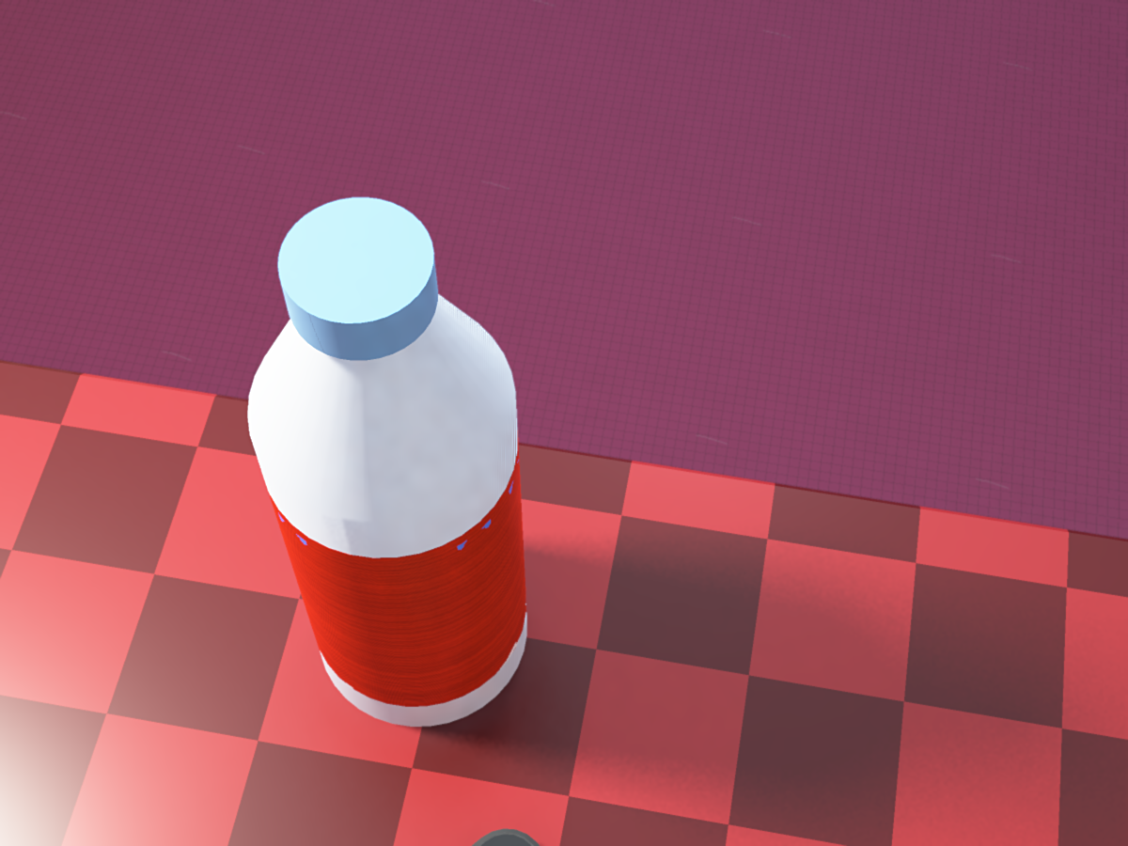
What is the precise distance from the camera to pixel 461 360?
35.0 centimetres

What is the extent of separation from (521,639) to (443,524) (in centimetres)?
10.5

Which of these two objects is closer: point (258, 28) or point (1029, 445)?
point (1029, 445)

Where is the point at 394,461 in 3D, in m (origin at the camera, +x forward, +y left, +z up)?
(0.347, 0.035, -0.008)

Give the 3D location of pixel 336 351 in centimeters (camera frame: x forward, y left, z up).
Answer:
(32.6, 4.4, 1.4)

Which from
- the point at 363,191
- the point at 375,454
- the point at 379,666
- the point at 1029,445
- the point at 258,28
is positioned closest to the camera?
the point at 375,454

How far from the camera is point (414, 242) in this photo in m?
0.33

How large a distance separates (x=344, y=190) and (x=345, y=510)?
1371mm

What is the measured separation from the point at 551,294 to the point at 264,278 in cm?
28.0

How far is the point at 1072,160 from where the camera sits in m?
1.71

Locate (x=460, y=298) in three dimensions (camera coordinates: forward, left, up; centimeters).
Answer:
(162.2, 10.0, 12.0)

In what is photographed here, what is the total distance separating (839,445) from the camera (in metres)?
1.54

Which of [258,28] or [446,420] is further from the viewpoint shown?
[258,28]

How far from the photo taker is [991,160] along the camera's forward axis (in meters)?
1.71

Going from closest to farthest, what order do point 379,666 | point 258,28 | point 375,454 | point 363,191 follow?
point 375,454
point 379,666
point 363,191
point 258,28

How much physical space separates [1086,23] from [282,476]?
64.38 inches

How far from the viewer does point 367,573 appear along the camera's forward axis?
1.240ft

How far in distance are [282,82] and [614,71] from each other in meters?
0.35

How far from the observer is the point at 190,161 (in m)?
1.71

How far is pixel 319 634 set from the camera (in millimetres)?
434

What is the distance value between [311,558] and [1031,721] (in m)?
0.21

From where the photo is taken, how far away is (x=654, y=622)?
1.561ft
